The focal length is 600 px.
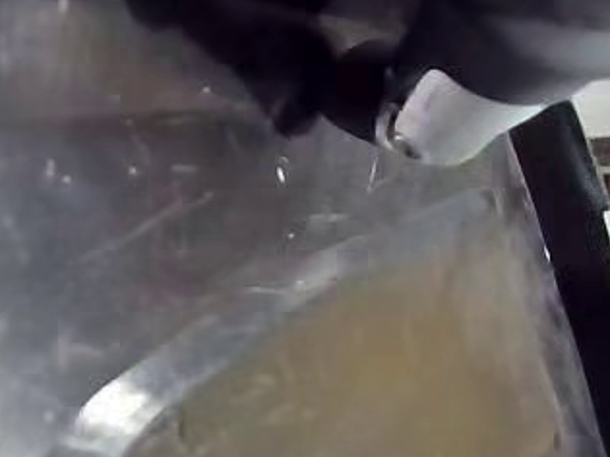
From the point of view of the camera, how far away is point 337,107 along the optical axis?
0.115 m

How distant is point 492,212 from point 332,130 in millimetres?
77

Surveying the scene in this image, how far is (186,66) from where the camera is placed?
9.1 centimetres

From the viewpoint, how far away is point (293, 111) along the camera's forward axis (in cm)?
11.2

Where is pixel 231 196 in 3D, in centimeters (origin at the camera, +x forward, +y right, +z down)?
(10.1, -1.3, -0.5)

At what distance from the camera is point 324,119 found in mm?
117

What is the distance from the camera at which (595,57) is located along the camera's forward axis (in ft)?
0.216

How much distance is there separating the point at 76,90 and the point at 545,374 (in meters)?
0.186

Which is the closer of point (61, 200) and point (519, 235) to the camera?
point (61, 200)

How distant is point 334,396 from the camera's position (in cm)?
11.5

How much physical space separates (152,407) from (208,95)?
4.9 cm

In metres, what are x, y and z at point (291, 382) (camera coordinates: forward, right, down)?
(0.105, -0.003, 0.026)

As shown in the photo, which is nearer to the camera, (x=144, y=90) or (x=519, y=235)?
(x=144, y=90)

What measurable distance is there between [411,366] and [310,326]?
0.039 m

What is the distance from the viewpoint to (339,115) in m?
0.116

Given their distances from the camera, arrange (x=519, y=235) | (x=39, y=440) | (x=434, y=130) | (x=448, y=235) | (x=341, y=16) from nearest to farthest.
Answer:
(x=39, y=440)
(x=434, y=130)
(x=341, y=16)
(x=448, y=235)
(x=519, y=235)

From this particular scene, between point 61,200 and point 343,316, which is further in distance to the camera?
point 343,316

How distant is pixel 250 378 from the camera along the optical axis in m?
0.097

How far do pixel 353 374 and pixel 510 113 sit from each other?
2.33 inches

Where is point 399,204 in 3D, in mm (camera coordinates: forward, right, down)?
(142, 20, -6)

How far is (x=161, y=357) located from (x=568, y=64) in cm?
6.4

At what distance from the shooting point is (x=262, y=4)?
0.328 feet

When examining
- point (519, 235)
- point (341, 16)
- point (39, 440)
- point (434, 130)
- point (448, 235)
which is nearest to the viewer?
point (39, 440)
